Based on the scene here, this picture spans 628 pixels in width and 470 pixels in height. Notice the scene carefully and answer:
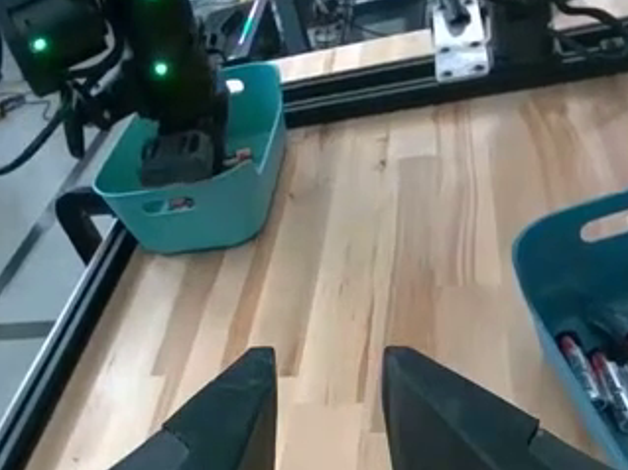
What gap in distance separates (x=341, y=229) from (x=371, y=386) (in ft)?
0.54

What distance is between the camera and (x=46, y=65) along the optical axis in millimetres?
428

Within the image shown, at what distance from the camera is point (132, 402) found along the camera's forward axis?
43.6 cm

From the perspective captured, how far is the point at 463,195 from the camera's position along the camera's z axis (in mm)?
522

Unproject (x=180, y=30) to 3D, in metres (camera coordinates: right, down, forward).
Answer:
(-0.097, -0.147, 0.463)

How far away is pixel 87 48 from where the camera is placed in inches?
17.23

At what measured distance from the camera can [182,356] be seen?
0.46 meters

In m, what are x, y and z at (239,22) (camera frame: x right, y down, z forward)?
(-0.230, -0.641, 1.952)

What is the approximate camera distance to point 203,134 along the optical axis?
498 millimetres

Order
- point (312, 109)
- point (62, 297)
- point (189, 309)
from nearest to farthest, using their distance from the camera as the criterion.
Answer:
point (189, 309) → point (312, 109) → point (62, 297)

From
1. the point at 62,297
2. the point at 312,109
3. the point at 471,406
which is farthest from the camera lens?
the point at 62,297

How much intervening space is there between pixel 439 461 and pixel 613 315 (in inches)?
13.16

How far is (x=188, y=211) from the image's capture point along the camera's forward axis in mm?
513

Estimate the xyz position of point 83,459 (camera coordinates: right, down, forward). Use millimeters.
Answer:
(-153, 148, 406)

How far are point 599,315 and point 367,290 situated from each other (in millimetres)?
154

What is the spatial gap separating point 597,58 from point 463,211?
0.713 feet

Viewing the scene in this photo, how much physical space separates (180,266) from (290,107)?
232mm

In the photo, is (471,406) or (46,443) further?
(46,443)

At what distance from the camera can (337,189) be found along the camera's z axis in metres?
0.57

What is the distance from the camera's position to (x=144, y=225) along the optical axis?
20.88 inches

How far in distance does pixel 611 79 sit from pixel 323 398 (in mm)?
409

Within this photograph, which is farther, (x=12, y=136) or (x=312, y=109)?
(x=12, y=136)

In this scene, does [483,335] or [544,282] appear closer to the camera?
[544,282]
